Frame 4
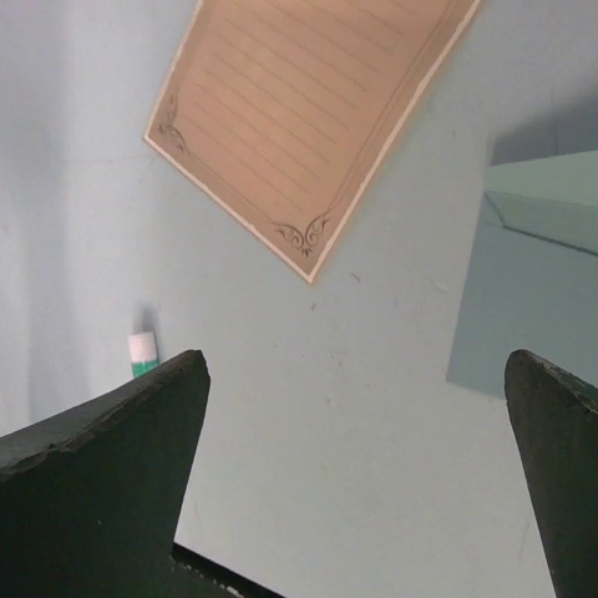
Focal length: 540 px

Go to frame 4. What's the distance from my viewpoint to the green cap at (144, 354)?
409 mm.
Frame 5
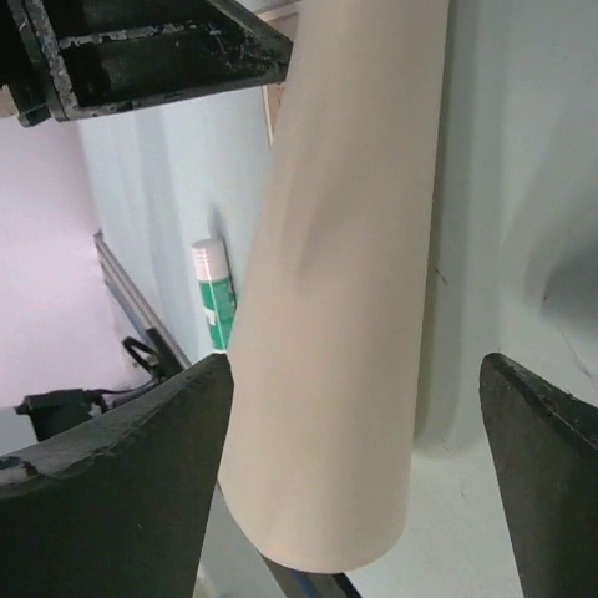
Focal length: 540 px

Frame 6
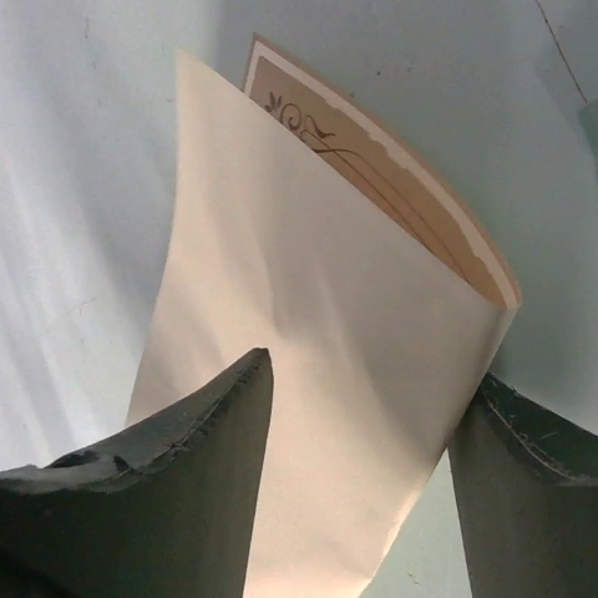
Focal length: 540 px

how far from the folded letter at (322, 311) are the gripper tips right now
17 mm.
